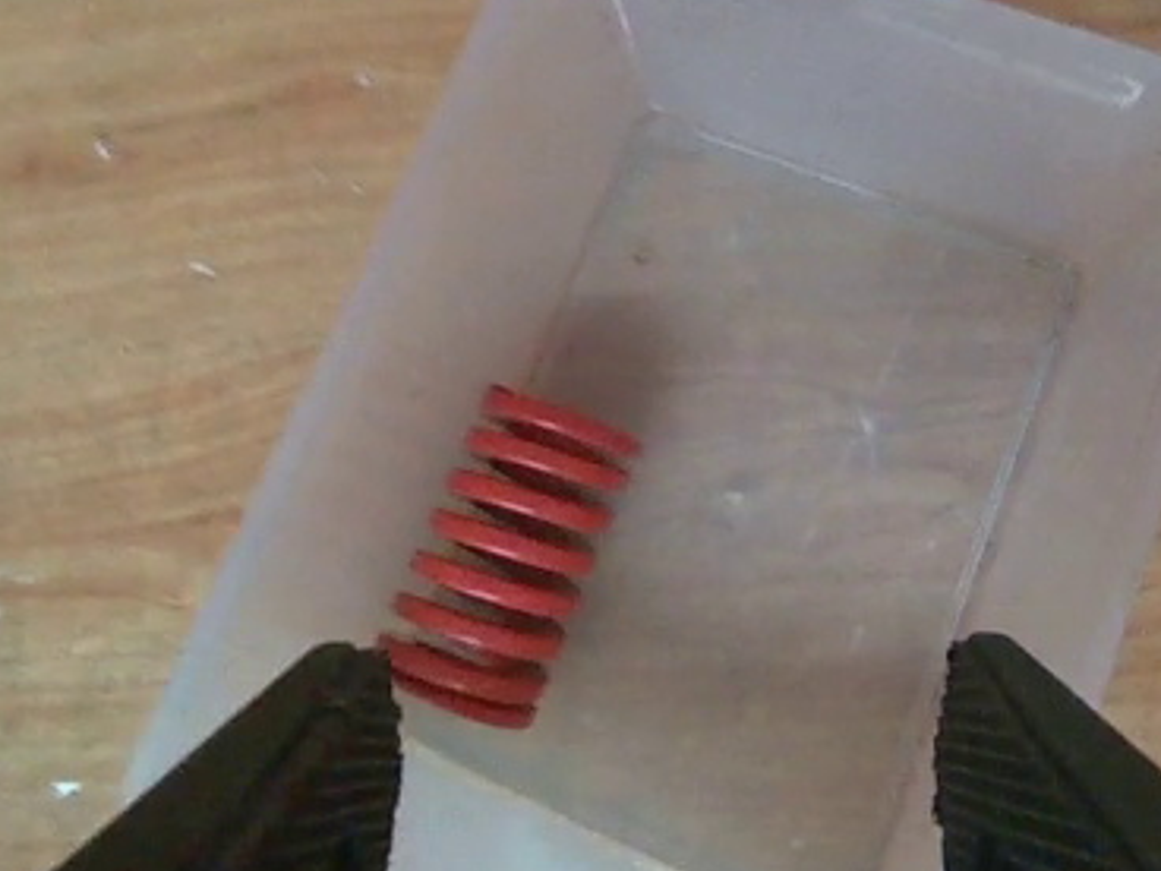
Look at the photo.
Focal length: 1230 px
* **length of the spring:** 5cm
* **larger camera distance the spring or the translucent bin @ x=881, y=241:** the translucent bin
